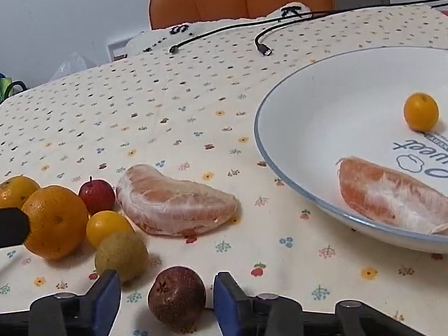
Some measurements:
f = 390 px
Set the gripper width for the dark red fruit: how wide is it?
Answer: 1.0 inches.
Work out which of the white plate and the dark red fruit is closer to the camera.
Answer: The dark red fruit.
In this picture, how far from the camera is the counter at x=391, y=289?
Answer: 5.6 inches.
